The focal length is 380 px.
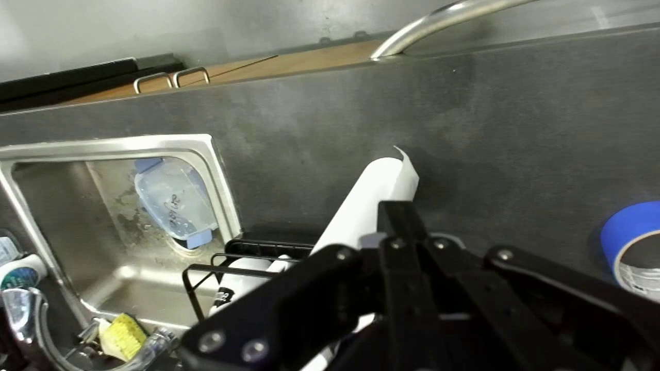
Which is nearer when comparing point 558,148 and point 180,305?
point 558,148

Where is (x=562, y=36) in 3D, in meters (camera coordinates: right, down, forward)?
(0.209, -0.135, 0.342)

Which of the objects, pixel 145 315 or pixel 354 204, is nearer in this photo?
pixel 354 204

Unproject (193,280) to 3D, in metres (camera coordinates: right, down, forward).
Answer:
(-0.180, 0.123, 0.496)

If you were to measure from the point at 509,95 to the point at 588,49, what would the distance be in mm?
71

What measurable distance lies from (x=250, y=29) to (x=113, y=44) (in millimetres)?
654

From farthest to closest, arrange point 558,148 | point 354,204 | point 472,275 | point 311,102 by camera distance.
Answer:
1. point 311,102
2. point 558,148
3. point 354,204
4. point 472,275

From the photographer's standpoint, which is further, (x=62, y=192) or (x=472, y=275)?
(x=62, y=192)

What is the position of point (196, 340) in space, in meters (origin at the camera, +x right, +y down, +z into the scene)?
(-0.029, 0.034, 0.083)

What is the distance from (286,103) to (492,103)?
0.748 feet

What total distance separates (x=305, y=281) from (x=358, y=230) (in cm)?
20.7

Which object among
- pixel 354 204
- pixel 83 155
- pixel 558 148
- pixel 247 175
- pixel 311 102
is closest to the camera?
pixel 354 204

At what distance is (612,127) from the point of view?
1.148 ft

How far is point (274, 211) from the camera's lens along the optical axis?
53.6 centimetres

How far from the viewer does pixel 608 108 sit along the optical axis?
34.5 cm

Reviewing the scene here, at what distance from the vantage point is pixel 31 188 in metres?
0.776

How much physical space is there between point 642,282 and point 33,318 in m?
0.777

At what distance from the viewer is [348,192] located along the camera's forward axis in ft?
1.569

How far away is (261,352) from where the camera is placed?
0.086 metres

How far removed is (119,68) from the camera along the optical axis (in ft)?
4.032

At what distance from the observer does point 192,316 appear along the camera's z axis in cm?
77.5

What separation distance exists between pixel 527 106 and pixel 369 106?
0.514 feet

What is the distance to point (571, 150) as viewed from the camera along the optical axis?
0.370 m
